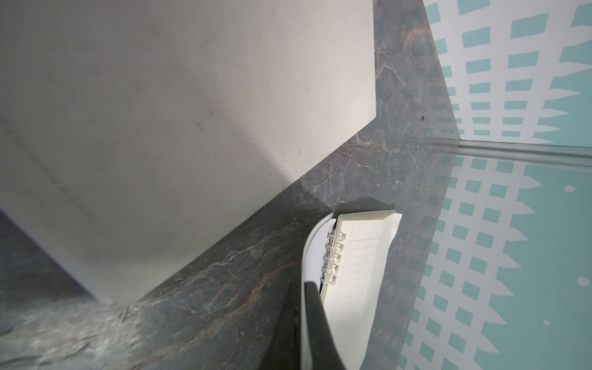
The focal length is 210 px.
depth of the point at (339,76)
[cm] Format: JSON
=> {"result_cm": 15.7}
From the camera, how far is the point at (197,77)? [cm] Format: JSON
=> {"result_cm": 9.3}
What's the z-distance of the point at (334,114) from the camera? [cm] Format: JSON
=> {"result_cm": 15.8}
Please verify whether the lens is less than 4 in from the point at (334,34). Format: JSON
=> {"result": false}
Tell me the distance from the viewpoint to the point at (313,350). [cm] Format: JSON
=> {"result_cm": 6.0}
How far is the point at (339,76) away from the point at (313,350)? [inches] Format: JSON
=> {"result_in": 6.2}
